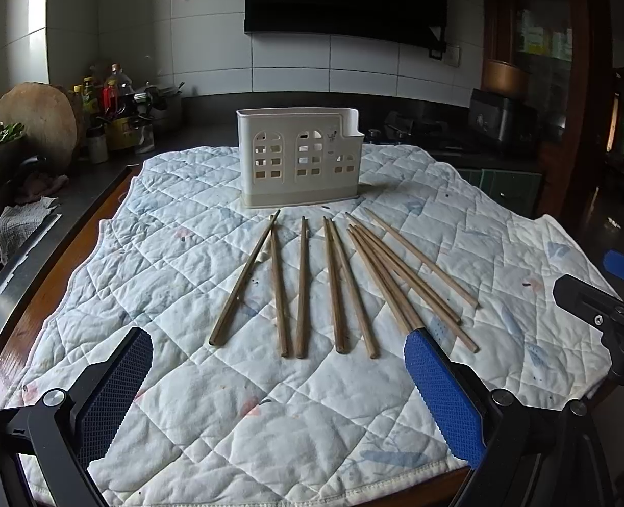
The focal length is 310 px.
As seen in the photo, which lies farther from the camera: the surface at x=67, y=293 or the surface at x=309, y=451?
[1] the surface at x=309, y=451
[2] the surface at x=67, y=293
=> [2]
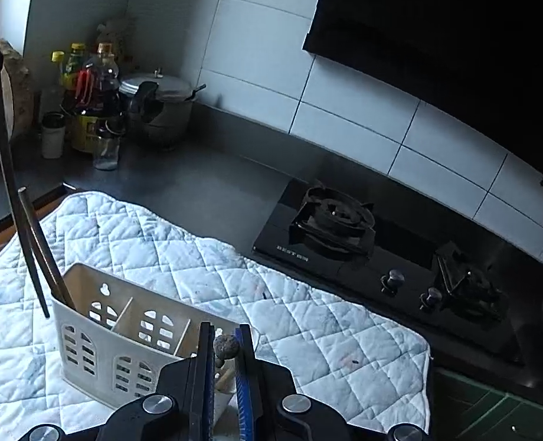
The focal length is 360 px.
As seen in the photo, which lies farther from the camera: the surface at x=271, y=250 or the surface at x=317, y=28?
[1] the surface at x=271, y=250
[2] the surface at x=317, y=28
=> [2]
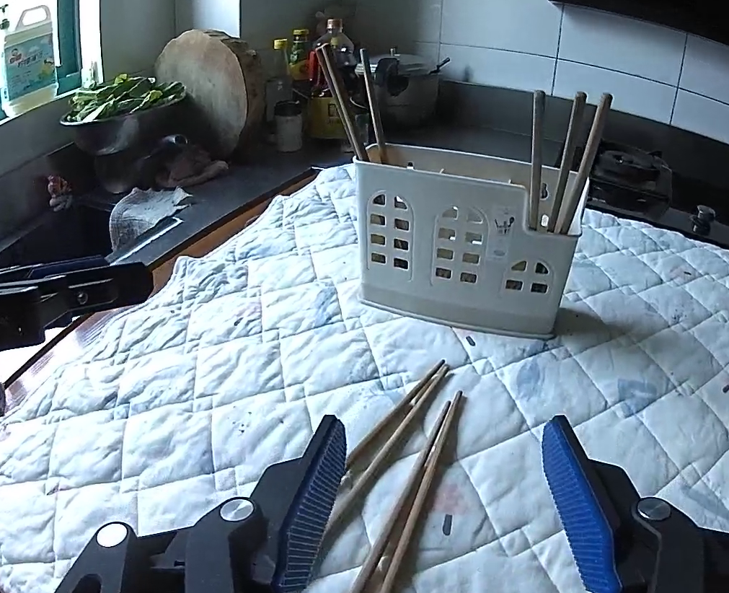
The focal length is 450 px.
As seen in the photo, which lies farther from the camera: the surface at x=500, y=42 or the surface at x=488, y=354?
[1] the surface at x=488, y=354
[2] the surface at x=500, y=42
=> [2]
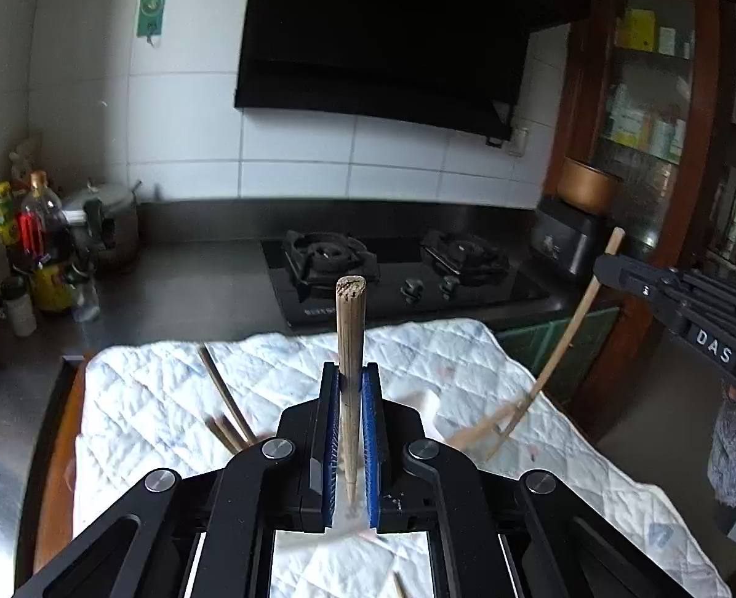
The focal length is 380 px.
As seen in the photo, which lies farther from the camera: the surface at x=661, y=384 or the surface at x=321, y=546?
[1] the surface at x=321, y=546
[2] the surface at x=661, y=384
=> [2]
